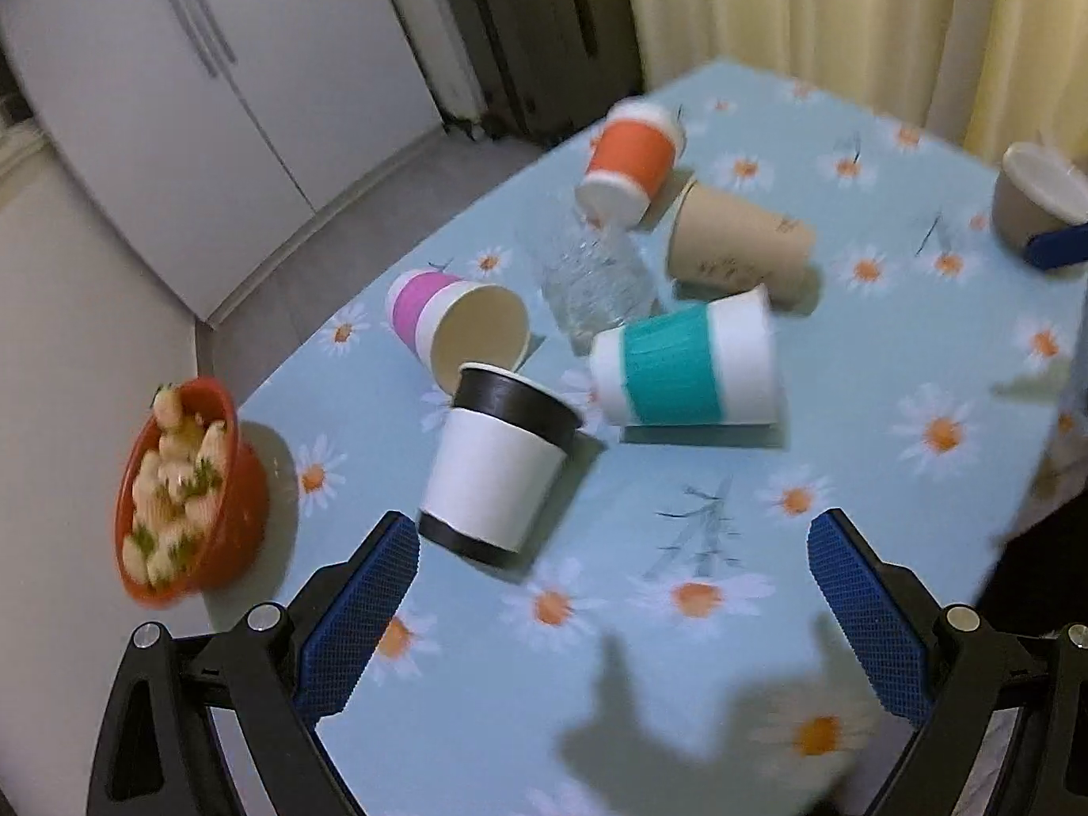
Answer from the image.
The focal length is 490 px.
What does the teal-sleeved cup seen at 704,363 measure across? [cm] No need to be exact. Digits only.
6
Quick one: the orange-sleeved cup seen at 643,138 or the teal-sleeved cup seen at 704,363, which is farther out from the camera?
orange-sleeved cup
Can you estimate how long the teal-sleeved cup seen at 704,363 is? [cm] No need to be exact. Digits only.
9
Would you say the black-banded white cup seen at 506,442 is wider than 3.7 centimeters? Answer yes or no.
yes
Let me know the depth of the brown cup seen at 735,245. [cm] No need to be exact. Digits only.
28
